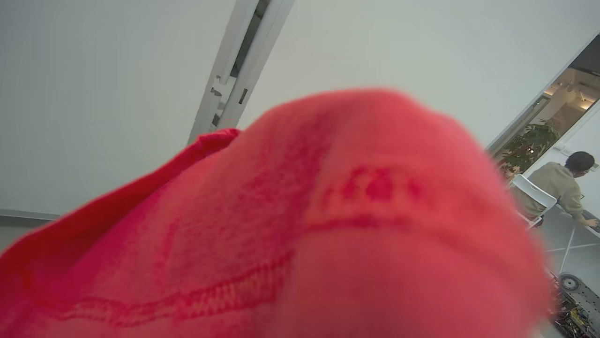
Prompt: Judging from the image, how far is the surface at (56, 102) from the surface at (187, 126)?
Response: 21.4 cm

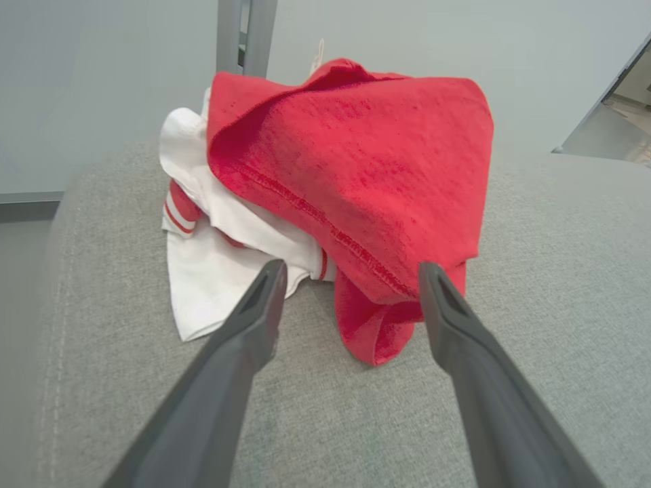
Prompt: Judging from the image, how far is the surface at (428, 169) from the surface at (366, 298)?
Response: 7.4 cm

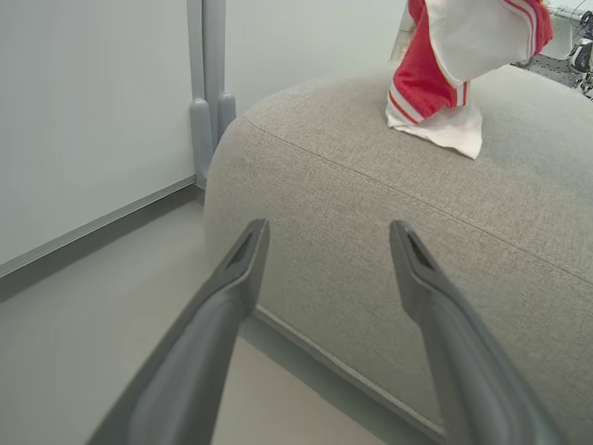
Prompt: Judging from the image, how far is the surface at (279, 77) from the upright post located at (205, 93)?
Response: 22.9 cm

